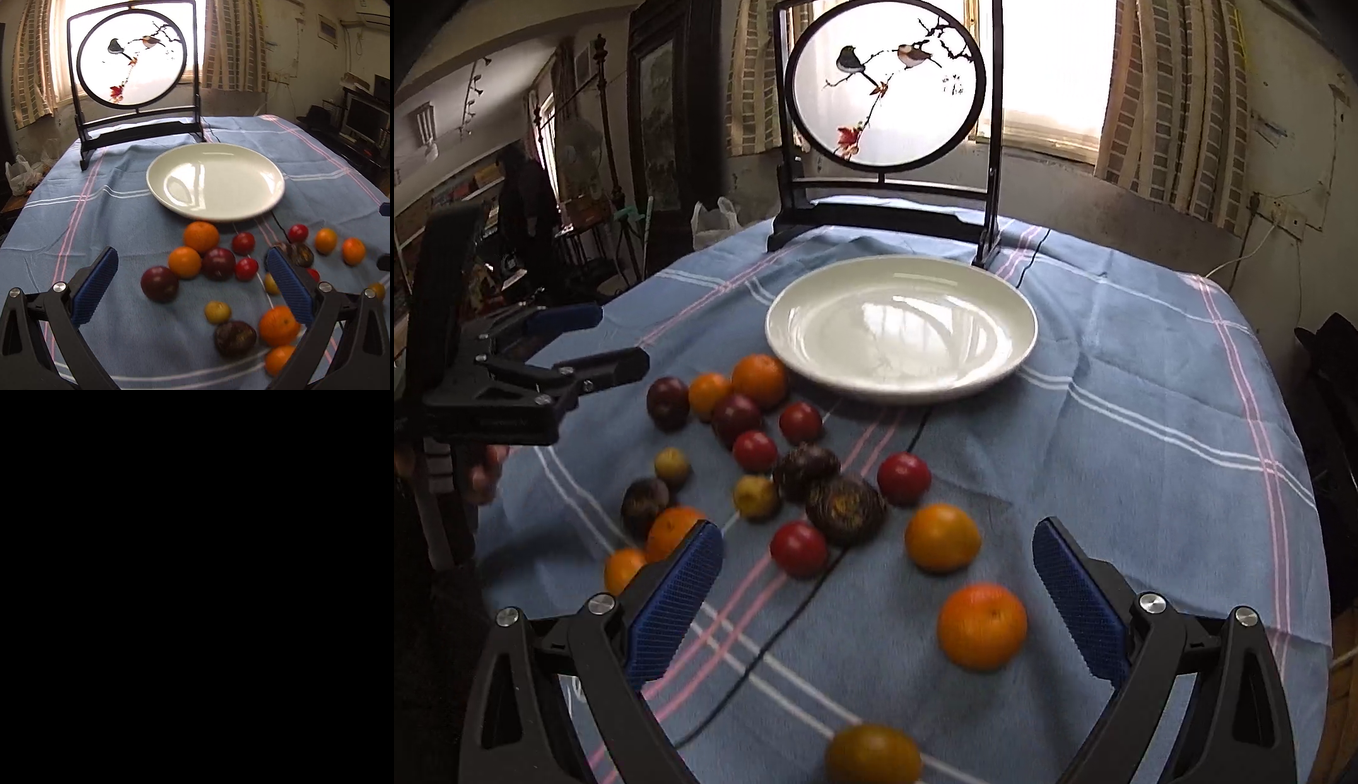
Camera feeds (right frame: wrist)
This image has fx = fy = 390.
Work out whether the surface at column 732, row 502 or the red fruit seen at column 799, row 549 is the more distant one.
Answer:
The surface at column 732, row 502.
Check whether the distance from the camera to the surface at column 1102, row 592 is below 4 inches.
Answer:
Yep.
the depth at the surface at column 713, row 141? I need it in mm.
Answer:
1308 millimeters.
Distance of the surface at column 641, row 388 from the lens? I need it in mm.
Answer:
325 millimeters.
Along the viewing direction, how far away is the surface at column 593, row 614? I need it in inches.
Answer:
2.2 inches.
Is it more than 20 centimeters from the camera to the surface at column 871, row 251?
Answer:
Yep.
